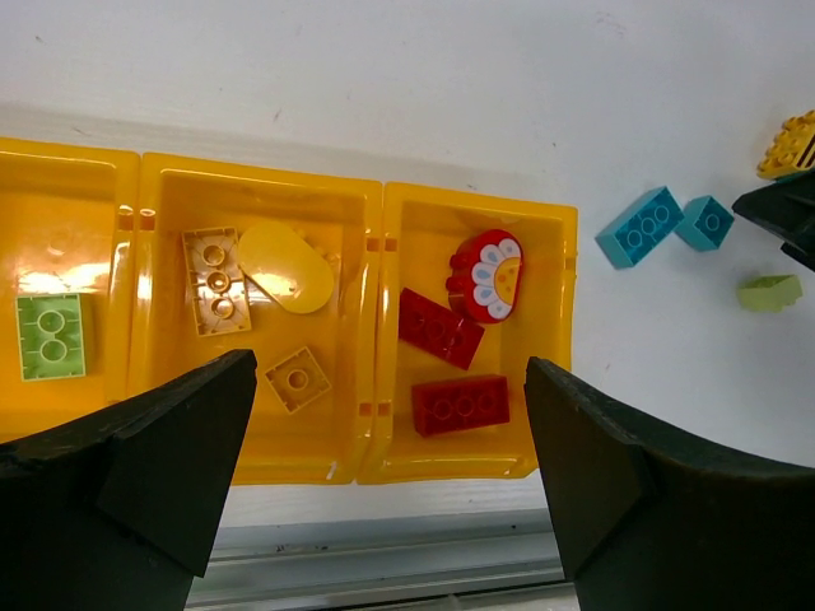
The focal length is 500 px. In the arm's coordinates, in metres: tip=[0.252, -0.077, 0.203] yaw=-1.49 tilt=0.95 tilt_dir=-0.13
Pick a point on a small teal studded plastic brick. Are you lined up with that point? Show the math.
Small teal studded plastic brick: at (655, 215)
Where the gripper would land if it went straight down: (320, 346)
Offset right in the image ≈ 0.251 m
Offset up in the image ≈ 0.100 m
Image right, in the arm's axes = (cos(yaw), sin(yaw)) = (cos(-1.49), sin(-1.49)) = (0.081, -0.997)
Image up, in the arm's axes = (-sin(yaw), cos(yaw)) = (0.997, 0.081)
Move = offset right × image right + offset up × image up = 0.251 × (0.081, -0.997) + 0.100 × (0.997, 0.081) = (0.120, -0.242) m
Goal = tip + move = (0.252, -0.077) + (0.120, -0.242) = (0.372, -0.319) m
Length of the move = √(0.120² + (-0.242)²) = 0.270 m
Lined up (within 0.02 m)? 0.270 ≥ 0.02, so no
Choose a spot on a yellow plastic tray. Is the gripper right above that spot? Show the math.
Yellow plastic tray: at (428, 222)
Where the gripper would land if it went straight down: (320, 346)
Offset right in the image ≈ 0.063 m
Offset up in the image ≈ 0.078 m
Image right, in the arm's axes = (cos(yaw), sin(yaw)) = (cos(-1.49), sin(-1.49)) = (0.081, -0.997)
Image up, in the arm's axes = (-sin(yaw), cos(yaw)) = (0.997, 0.081)
Move = offset right × image right + offset up × image up = 0.063 × (0.081, -0.997) + 0.078 × (0.997, 0.081) = (0.083, -0.056) m
Goal = tip + move = (0.252, -0.077) + (0.083, -0.056) = (0.335, -0.133) m
Length of the move = √(0.083² + (-0.056)²) = 0.100 m
Lined up (within 0.02 m)? 0.100 ≥ 0.02, so no
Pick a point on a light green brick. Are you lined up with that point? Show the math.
Light green brick: at (55, 323)
Where the gripper would land if it went straight down: (320, 346)
Offset right in the image ≈ -0.150 m
Offset up in the image ≈ 0.012 m
Image right, in the arm's axes = (cos(yaw), sin(yaw)) = (cos(-1.49), sin(-1.49)) = (0.081, -0.997)
Image up, in the arm's axes = (-sin(yaw), cos(yaw)) = (0.997, 0.081)
Move = offset right × image right + offset up × image up = -0.150 × (0.081, -0.997) + 0.012 × (0.997, 0.081) = (0.000, 0.151) m
Goal = tip + move = (0.252, -0.077) + (0.000, 0.151) = (0.252, 0.074) m
Length of the move = √(0.000² + 0.151²) = 0.151 m
Lined up (within 0.02 m)? 0.151 ≥ 0.02, so no
